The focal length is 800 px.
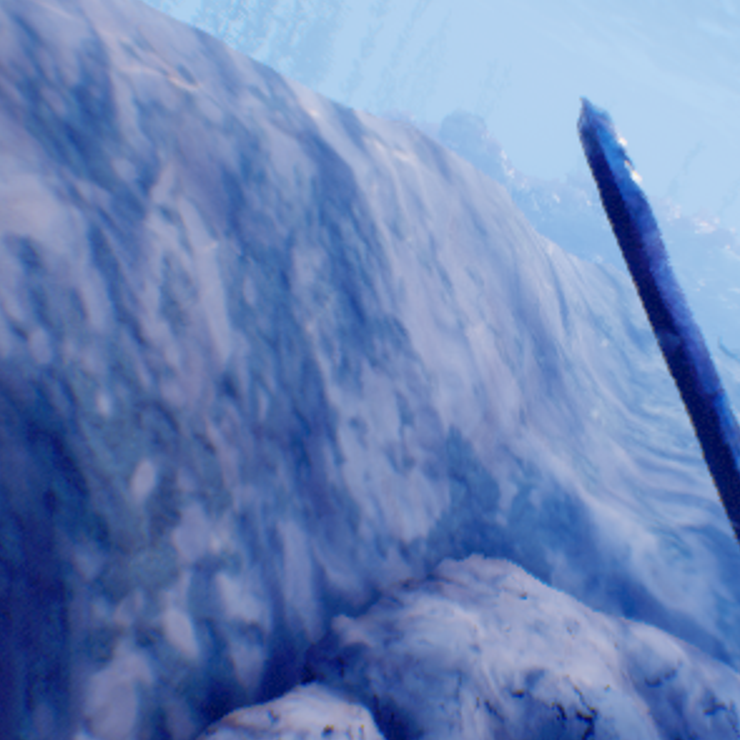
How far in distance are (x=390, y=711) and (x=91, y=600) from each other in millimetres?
1522

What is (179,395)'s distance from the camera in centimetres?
409

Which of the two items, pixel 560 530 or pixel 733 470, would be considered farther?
pixel 560 530

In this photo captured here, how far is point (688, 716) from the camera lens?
4961 mm

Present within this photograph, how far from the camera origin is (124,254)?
155 inches

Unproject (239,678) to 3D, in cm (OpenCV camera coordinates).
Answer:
(-55, 142, 412)

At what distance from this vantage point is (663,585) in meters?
6.14

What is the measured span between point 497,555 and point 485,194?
3700 millimetres

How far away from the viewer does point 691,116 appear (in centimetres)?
6388

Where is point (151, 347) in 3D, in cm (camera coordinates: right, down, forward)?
(-96, -13, 400)

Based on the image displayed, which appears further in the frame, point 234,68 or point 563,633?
point 234,68

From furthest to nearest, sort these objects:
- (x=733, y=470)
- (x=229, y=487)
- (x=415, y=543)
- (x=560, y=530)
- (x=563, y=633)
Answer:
(x=560, y=530)
(x=415, y=543)
(x=563, y=633)
(x=229, y=487)
(x=733, y=470)

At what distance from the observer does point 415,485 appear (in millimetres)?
5367

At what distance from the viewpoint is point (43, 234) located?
11.9 ft

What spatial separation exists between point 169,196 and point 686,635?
15.5 feet

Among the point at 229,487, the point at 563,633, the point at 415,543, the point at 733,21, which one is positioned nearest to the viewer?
the point at 229,487

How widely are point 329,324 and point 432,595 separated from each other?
5.66 feet

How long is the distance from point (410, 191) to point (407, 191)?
5 centimetres

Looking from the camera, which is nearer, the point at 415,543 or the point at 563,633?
the point at 563,633

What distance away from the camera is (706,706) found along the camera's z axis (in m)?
5.08

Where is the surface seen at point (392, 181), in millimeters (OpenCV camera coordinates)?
(209, -1454, 6126)

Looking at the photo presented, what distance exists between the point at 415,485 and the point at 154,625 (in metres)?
2.00

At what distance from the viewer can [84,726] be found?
11.5ft
